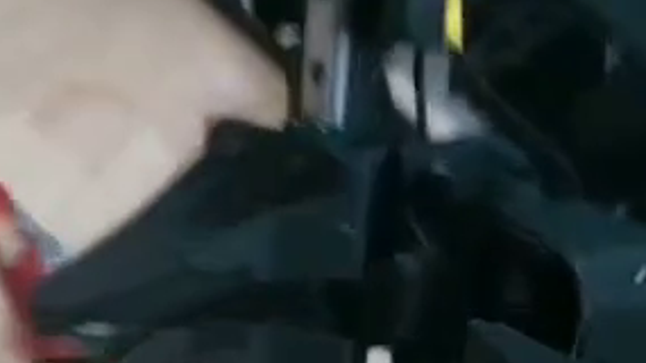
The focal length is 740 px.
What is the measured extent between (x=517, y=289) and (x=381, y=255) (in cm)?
3.3

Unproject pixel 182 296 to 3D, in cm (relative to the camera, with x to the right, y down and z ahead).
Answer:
(-3.1, 2.5, 15.9)

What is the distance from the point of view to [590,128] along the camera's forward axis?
23.0cm

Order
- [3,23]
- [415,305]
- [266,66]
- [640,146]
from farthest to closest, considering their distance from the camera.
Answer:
[266,66] > [3,23] > [640,146] > [415,305]

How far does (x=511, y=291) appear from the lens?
0.178 metres

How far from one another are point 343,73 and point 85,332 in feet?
0.286

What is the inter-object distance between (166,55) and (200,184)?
298mm

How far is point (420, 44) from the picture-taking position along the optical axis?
16.8cm

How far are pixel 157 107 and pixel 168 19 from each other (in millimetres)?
98

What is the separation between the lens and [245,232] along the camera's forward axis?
166mm

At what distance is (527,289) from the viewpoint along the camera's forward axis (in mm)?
175

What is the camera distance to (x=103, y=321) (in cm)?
15.0

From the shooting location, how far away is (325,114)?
18.7 centimetres

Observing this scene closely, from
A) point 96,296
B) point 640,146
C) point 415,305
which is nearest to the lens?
point 96,296

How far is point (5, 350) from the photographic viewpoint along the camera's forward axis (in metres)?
0.265

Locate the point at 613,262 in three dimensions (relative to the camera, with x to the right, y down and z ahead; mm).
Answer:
(62, 17, 163)

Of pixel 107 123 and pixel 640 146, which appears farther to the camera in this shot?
pixel 107 123

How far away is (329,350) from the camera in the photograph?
6.98 inches

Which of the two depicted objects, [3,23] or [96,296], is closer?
[96,296]

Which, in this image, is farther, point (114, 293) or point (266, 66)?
point (266, 66)

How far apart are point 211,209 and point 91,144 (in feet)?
0.690

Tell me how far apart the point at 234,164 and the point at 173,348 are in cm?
10.1

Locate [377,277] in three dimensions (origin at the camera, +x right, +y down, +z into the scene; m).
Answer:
(0.013, 0.024, 0.185)
